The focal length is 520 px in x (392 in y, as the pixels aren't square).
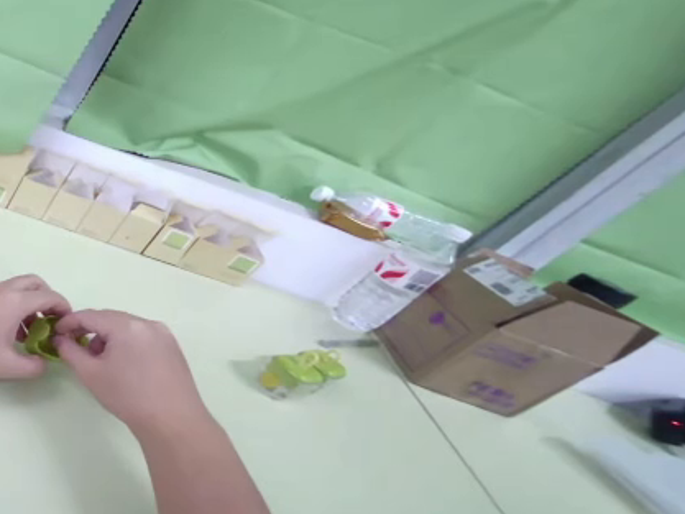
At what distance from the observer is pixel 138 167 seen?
2.256 ft

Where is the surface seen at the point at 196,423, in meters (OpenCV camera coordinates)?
(-0.082, 0.139, 0.332)

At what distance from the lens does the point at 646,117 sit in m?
0.96

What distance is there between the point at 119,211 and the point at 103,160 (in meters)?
0.10

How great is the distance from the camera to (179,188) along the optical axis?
0.73 metres

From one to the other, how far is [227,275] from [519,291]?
331mm

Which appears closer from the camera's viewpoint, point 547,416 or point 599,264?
point 547,416

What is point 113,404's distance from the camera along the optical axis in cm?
32.8

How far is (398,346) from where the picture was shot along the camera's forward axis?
0.84m

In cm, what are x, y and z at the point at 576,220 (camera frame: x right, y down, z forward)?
(29.9, -7.5, 102.6)

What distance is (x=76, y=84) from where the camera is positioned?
0.63m

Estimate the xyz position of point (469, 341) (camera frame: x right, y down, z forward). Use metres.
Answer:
(0.130, 0.131, 0.782)

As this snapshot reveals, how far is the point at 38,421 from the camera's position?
33.1 cm

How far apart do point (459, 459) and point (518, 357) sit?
191 mm

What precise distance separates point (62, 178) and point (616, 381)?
97.6cm

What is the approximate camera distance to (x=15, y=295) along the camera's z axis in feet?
1.01

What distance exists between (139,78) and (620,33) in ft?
1.87

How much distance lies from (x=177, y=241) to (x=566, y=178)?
0.58 metres

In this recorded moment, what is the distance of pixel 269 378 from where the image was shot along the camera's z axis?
567mm
